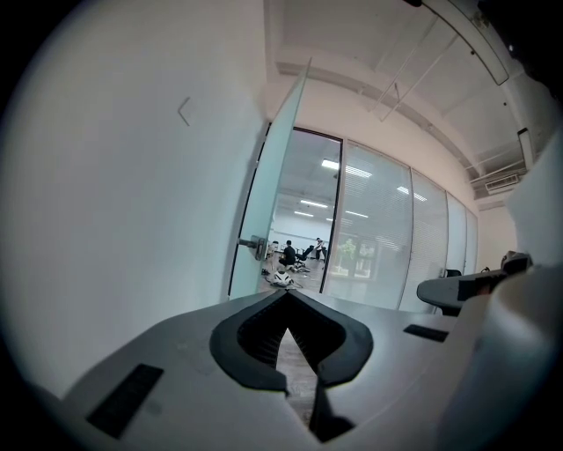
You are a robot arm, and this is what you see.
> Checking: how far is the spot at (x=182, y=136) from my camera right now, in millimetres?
about 390 millimetres
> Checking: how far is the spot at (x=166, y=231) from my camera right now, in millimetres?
about 436 millimetres
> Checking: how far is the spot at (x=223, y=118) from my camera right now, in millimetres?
about 594 millimetres
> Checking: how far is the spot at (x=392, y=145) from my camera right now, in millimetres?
about 1398 millimetres
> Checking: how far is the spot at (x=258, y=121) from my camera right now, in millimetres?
about 1118 millimetres
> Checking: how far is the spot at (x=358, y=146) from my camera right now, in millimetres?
about 1377 millimetres
